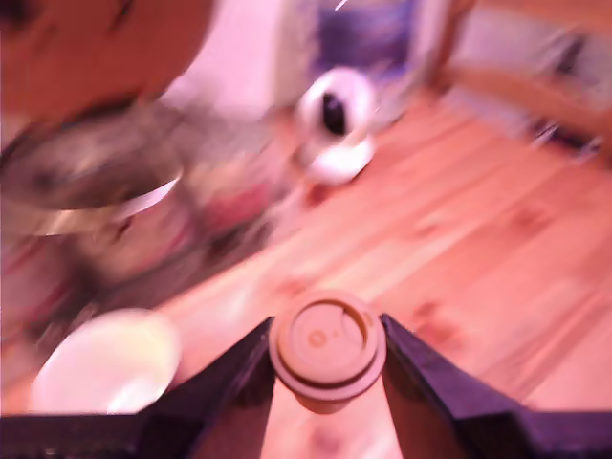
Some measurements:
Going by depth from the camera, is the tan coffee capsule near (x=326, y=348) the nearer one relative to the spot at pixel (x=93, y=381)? yes
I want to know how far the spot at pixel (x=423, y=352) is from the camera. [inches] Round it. 4 in
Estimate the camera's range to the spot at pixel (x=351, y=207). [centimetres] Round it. 50 cm
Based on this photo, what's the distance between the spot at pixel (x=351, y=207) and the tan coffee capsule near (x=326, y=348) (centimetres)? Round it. 40 cm
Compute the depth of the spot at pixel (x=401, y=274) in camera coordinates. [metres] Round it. 0.42 m
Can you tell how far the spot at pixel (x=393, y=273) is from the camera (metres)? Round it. 0.42 m
